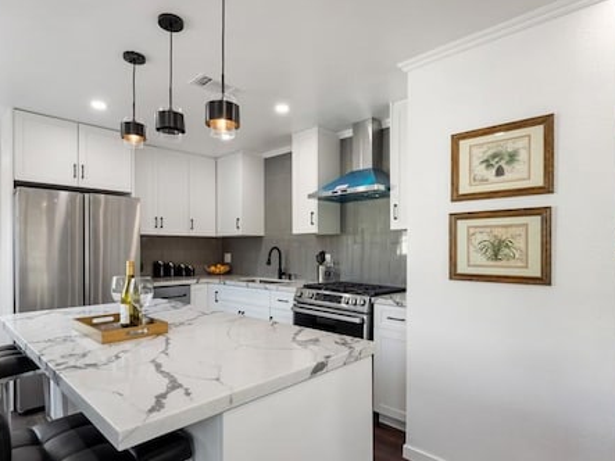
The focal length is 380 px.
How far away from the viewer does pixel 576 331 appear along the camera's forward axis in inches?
69.1

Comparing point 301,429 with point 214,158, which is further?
point 214,158

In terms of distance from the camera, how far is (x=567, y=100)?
1833mm

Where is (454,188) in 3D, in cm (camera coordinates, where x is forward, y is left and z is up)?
(216, -82, 23)

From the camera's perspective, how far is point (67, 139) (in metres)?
3.41

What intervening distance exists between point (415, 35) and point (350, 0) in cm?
48

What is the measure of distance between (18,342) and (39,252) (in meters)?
1.81

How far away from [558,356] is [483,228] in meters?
0.70

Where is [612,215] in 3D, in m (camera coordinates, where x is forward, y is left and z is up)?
(1.70, -1.33, 0.06)

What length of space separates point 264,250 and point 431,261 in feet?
9.08

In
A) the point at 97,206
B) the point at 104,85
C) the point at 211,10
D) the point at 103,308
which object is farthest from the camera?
the point at 97,206

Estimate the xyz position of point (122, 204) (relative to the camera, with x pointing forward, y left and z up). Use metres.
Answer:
(3.53, 1.72, 0.23)

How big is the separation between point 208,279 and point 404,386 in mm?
2511

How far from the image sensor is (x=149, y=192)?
4.21 meters

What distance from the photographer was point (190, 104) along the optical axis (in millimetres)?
3062

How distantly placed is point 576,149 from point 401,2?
3.49ft

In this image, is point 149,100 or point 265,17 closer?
point 265,17

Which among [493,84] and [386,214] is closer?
[493,84]

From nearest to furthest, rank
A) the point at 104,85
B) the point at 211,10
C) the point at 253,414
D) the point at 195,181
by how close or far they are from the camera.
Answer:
the point at 253,414 → the point at 211,10 → the point at 104,85 → the point at 195,181

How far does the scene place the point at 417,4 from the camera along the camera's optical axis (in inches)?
74.0

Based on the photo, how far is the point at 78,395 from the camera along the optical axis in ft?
3.26

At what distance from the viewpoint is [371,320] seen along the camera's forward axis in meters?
2.76

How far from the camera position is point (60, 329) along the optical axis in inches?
67.7
